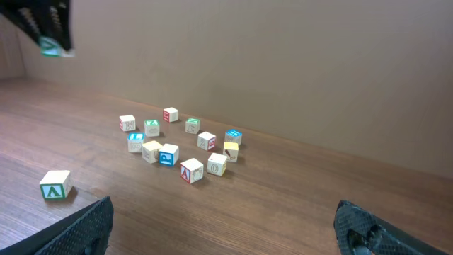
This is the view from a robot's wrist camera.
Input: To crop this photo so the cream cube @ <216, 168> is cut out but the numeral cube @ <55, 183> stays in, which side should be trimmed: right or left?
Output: right
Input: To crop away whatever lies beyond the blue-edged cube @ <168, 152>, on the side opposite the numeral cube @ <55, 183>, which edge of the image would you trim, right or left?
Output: right
